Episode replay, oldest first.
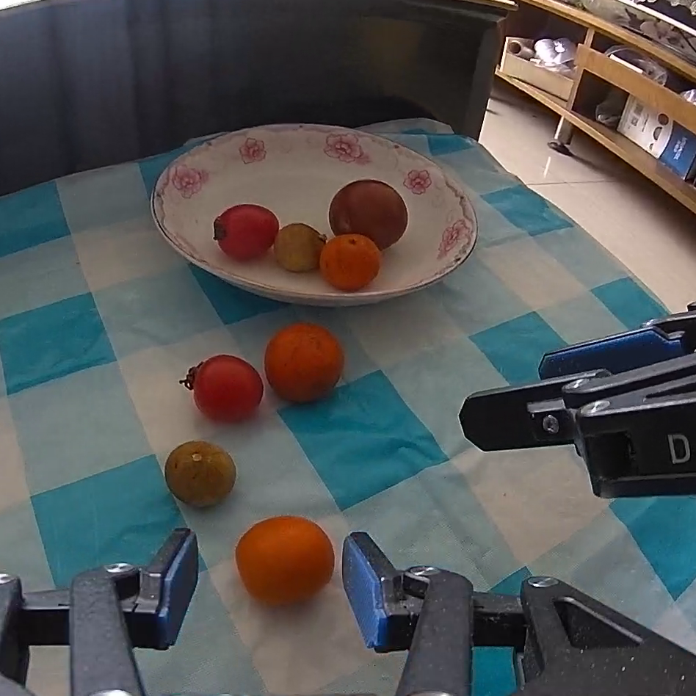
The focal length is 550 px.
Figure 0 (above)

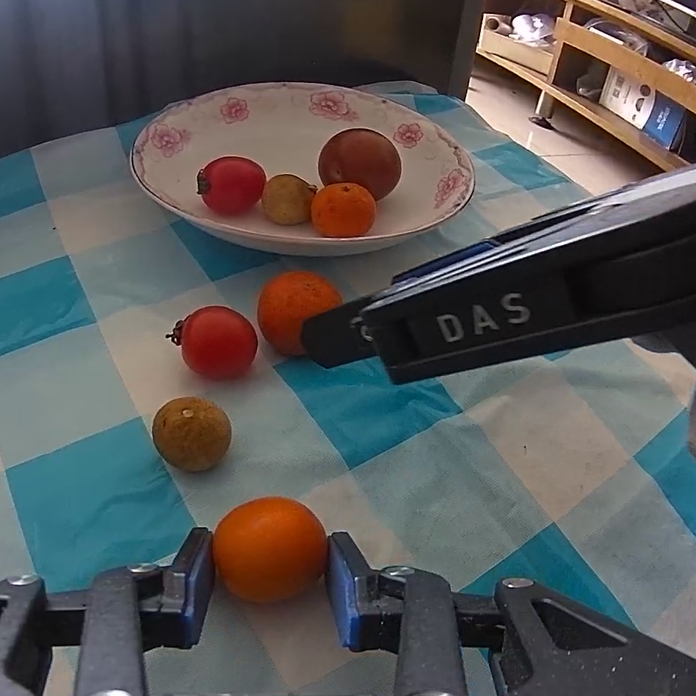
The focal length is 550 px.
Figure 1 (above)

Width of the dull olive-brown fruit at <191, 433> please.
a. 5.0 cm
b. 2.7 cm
b
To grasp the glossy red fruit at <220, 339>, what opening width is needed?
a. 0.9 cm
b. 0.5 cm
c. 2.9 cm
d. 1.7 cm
c
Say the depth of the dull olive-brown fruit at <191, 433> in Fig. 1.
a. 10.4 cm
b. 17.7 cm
b
